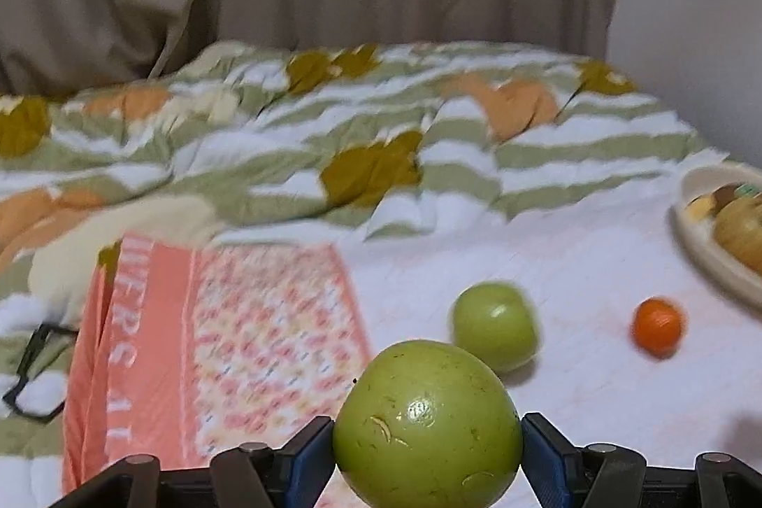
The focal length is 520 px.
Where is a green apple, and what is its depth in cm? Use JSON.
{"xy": [427, 437], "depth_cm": 12.5}
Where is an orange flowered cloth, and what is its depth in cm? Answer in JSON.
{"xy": [202, 352], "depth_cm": 30.3}
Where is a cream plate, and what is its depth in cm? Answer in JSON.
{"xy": [730, 273], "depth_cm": 34.1}
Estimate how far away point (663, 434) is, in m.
0.275
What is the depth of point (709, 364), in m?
0.312
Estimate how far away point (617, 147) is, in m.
0.877
